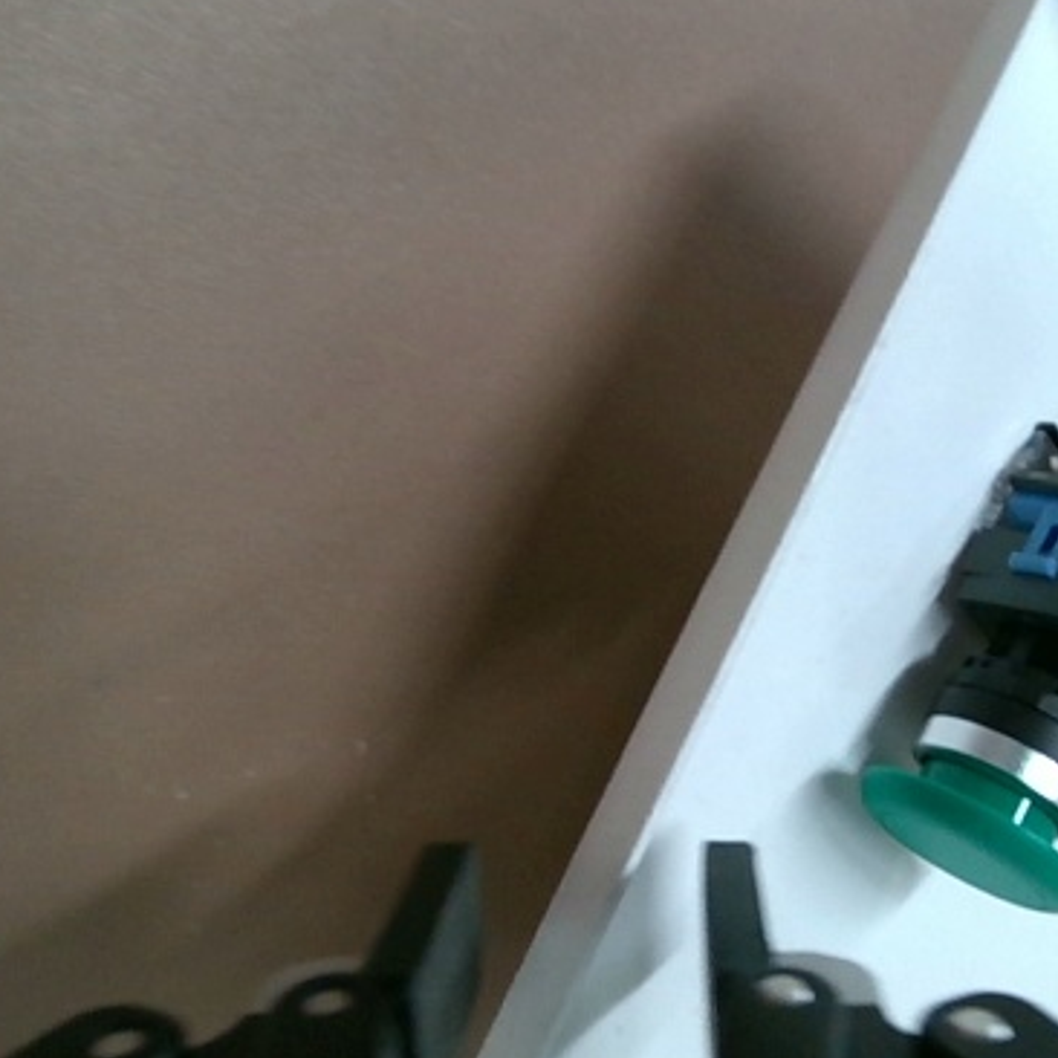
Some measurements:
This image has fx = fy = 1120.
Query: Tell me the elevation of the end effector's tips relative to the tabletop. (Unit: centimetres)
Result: ~7.5 cm
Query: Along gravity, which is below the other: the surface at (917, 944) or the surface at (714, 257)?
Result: The surface at (714, 257)
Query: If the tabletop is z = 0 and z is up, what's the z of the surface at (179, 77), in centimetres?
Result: ~0.0 cm
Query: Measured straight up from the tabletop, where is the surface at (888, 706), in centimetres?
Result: ~7.9 cm
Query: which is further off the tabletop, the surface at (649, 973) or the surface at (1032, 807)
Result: The surface at (1032, 807)
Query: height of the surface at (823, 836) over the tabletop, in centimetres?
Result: ~7.8 cm
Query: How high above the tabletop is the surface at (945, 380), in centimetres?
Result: ~7.8 cm
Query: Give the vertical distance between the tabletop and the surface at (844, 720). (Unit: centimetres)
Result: ~7.8 cm
